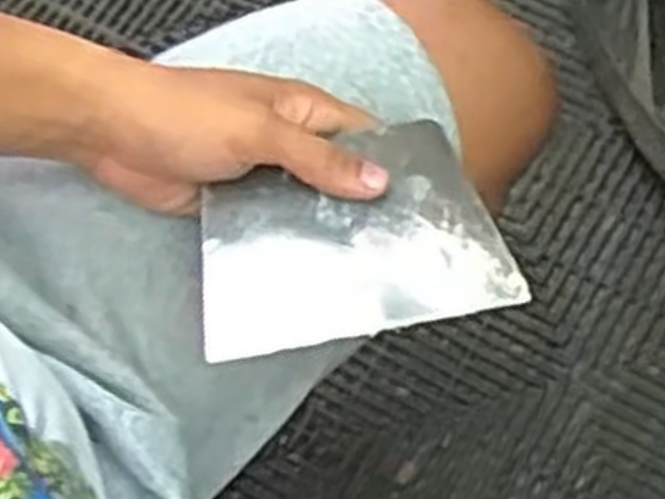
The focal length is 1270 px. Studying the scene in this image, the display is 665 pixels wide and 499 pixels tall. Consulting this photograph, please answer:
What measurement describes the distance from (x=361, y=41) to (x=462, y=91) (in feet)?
0.199

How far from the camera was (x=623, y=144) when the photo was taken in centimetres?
106.8

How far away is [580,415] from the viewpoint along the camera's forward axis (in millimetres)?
982

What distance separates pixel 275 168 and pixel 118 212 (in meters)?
0.094

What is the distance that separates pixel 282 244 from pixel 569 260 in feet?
1.675

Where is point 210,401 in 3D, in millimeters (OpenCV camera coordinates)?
(-63, 80, 669)

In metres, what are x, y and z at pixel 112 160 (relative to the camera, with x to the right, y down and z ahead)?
(-0.099, -0.040, 0.588)

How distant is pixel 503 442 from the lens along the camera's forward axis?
97.7 centimetres

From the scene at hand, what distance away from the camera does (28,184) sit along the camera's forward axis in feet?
2.104

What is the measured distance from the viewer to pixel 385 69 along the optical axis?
25.74 inches

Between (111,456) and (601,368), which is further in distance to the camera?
(601,368)

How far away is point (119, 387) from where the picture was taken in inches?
24.01

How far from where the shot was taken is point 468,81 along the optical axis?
2.213ft

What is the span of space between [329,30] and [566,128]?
1.534 feet

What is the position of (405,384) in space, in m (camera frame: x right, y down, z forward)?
(0.057, 0.107, 1.000)

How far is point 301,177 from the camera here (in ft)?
1.900

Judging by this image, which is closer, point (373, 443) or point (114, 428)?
point (114, 428)

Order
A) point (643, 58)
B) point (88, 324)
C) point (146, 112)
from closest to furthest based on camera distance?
1. point (146, 112)
2. point (88, 324)
3. point (643, 58)

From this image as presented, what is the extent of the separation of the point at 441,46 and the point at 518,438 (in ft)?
1.331

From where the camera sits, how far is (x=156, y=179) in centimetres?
59.3

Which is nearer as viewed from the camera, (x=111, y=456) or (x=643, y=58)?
(x=111, y=456)

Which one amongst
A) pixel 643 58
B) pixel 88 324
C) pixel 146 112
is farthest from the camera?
pixel 643 58
